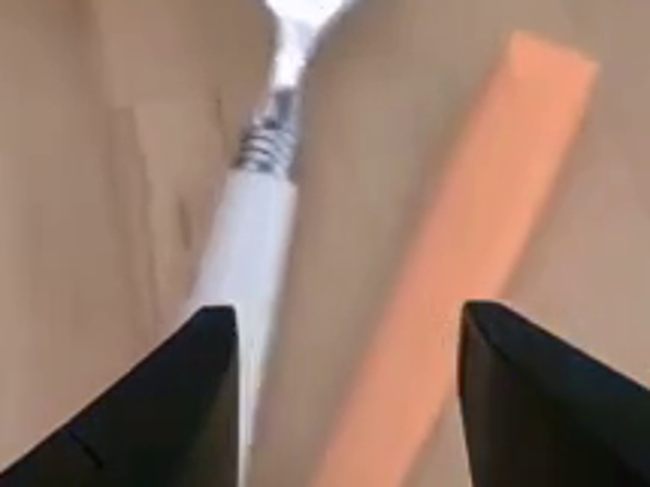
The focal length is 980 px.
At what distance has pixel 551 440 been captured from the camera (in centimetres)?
8.5

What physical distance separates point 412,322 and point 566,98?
0.054 metres

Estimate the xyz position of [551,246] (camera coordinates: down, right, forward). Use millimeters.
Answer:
(0, 40, 178)

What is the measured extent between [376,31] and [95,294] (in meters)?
0.075

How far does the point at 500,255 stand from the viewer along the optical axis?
176 millimetres

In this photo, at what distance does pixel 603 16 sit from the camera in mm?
196

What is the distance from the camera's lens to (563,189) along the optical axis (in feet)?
0.596

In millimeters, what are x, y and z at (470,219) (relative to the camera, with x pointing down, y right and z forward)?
(-5, 26, 178)

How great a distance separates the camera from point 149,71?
7.36 inches

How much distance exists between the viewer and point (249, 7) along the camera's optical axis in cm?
19.3

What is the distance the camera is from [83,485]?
0.214 ft

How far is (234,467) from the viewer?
93 mm

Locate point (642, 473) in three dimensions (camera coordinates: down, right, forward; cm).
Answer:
(1.6, 2.2, 7.1)

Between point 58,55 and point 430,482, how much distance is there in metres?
0.105

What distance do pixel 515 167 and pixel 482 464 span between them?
0.090 m

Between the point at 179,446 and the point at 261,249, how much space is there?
9.8 cm

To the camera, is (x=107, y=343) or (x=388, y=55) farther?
(x=388, y=55)

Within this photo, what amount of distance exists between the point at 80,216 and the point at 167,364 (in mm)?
94

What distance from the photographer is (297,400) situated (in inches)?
6.50
